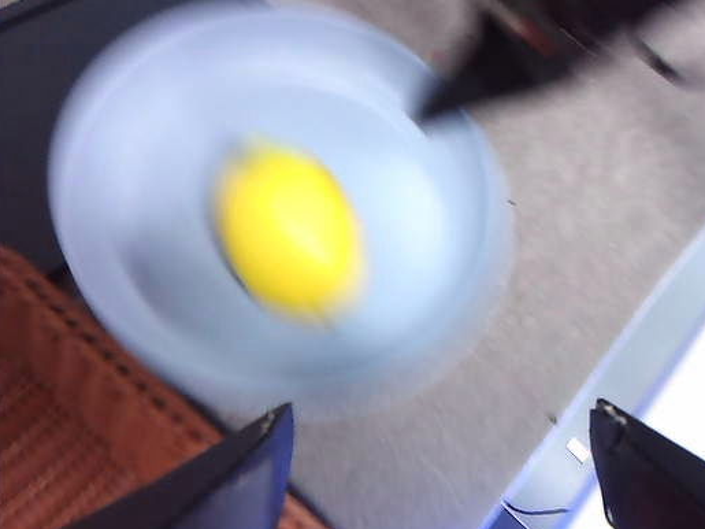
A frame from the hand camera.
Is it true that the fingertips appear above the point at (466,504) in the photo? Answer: Yep.
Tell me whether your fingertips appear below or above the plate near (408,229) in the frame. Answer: Below.
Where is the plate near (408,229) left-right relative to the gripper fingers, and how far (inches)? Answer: Left: 0.7 in.
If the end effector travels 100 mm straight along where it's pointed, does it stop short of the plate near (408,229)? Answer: Yep.
